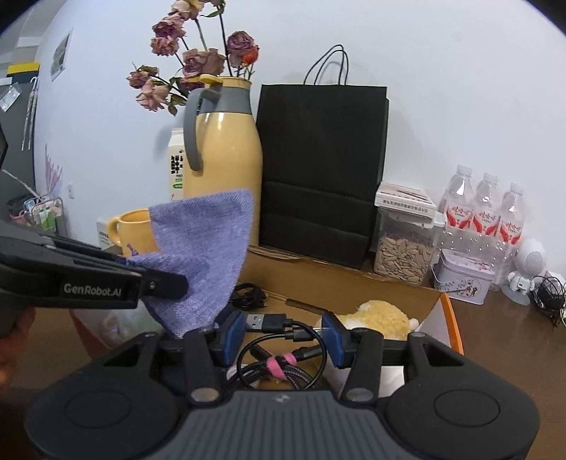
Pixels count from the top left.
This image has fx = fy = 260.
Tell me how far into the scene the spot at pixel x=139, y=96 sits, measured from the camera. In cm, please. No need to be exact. 41 cm
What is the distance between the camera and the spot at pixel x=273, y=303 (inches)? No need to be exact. 14 in
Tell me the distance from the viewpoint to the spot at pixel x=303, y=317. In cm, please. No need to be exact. 32 cm
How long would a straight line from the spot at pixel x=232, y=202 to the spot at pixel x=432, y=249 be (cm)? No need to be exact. 34 cm
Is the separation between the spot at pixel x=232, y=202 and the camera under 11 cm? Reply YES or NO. NO
